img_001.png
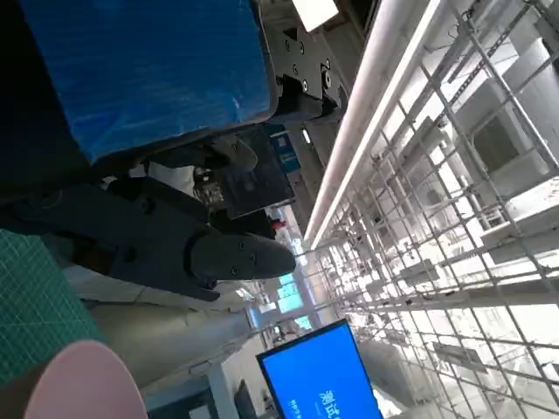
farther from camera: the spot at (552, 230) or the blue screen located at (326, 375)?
spot at (552, 230)
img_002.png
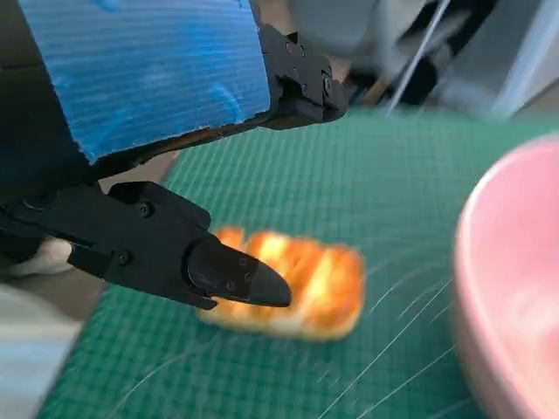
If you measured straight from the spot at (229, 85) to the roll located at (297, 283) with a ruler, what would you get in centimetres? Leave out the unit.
15
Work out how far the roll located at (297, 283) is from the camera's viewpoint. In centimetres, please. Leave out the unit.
20
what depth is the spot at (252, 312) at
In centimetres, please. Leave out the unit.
21
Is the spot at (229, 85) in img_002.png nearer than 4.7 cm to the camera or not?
No.
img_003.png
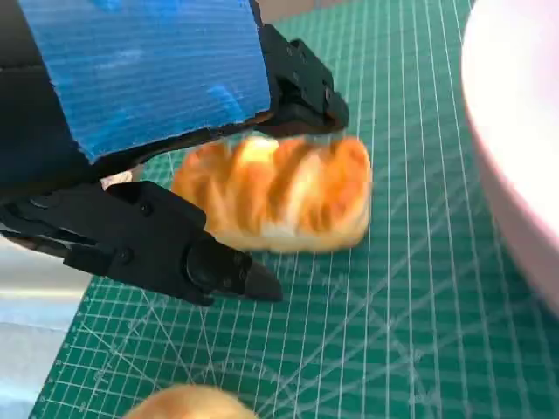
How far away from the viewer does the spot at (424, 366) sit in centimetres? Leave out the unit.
14
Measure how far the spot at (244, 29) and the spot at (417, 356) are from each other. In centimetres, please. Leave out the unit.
14
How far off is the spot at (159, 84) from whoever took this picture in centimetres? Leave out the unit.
6
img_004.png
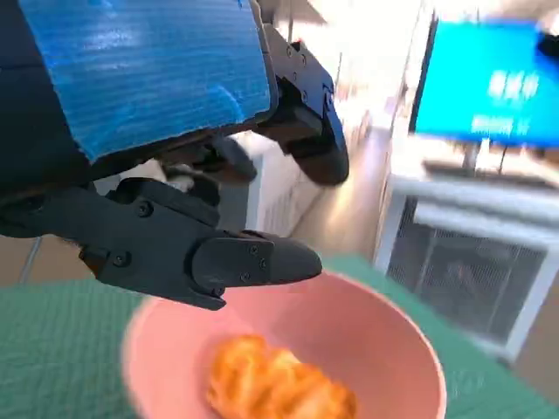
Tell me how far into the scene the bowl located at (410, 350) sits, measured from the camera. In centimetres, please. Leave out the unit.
24
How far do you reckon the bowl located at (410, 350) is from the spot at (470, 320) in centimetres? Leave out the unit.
126
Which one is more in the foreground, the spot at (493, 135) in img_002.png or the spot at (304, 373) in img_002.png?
spot at (304, 373) in img_002.png
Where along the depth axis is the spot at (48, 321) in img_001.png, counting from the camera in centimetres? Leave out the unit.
41
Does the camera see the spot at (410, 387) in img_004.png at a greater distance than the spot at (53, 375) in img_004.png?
No.
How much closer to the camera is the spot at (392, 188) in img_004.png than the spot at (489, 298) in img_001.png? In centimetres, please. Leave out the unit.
227
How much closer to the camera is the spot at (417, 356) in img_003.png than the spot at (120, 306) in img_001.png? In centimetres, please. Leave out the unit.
199
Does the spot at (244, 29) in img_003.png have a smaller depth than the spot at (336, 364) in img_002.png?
Yes.
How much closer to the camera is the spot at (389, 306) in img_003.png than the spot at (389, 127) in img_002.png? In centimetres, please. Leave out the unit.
19
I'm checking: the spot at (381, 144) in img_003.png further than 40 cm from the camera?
No.
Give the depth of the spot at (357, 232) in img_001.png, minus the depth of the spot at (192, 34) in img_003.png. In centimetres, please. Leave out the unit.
548
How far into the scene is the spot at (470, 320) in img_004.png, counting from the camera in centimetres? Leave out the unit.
128
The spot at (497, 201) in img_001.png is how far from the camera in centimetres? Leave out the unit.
289
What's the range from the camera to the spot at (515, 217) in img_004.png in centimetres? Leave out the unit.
101
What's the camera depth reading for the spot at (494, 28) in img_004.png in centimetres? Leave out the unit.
97
